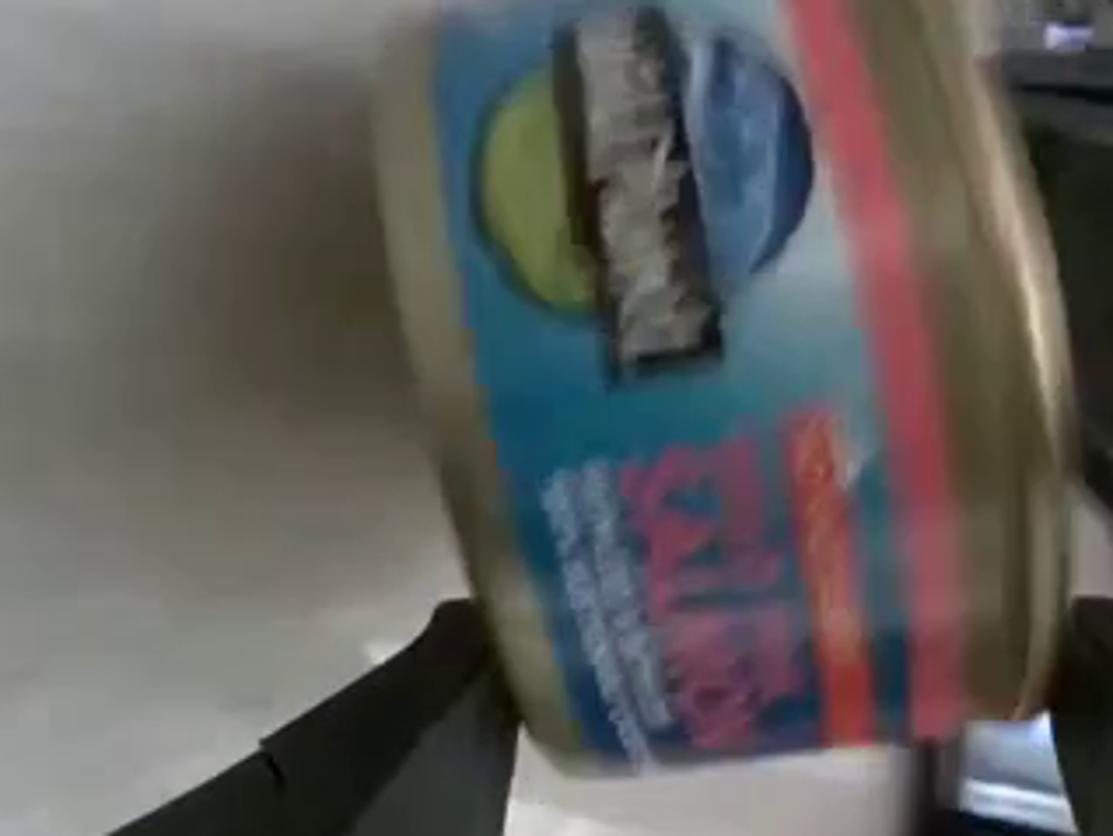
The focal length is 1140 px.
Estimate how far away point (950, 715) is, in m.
0.095
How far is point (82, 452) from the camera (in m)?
0.093
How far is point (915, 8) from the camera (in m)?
0.082
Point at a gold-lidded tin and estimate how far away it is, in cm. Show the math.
Pixel: (722, 257)
Edge pixels: (433, 426), (1048, 272)
Apparent span = √((1048 − 433)² + (426 − 272)²) = 634 px
Physical span ≈ 4.6 cm
Depth = focal length × physical span / apparent span = 1140 × 4.6 / 634 = 8.3 cm
